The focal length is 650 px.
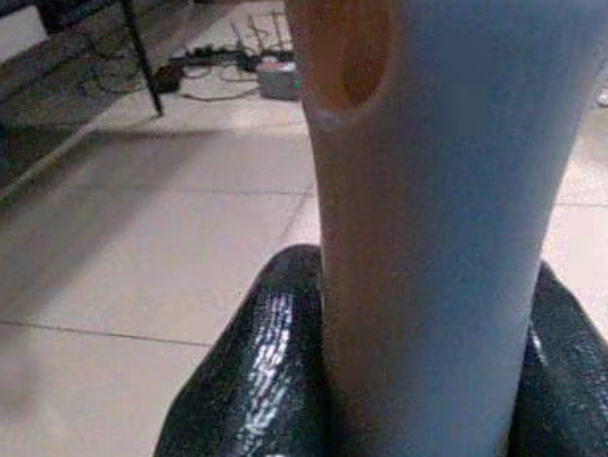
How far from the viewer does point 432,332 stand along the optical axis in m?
0.055

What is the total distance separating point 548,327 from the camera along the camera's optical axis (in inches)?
2.64

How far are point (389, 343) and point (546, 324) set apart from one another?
0.021 metres

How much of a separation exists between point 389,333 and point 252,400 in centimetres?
1.5

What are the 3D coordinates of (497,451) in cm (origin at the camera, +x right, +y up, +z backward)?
(1.9, -2.2, -6.4)

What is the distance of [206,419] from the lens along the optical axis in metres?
0.062

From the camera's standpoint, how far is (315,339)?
0.067 meters

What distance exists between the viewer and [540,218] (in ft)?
0.179

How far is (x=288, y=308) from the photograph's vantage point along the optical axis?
69 mm

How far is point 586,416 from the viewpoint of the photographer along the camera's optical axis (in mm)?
59

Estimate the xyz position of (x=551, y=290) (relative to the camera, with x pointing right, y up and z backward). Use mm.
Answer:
(28, -7, -72)

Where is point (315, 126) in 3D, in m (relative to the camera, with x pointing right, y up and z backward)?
(0.001, 0.009, -0.058)

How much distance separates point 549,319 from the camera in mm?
68

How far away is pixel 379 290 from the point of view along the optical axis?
0.056 metres
